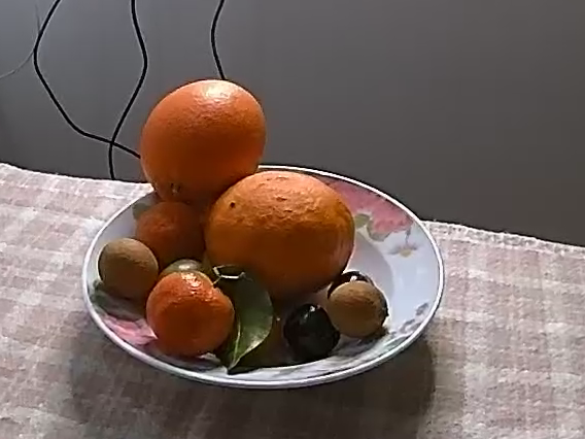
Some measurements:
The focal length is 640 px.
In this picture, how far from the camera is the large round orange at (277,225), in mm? 285 millimetres
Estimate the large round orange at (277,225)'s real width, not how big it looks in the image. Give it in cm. 6.8 centimetres
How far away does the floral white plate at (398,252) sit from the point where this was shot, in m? 0.329 metres
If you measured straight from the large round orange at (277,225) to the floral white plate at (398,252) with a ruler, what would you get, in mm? 80 millimetres
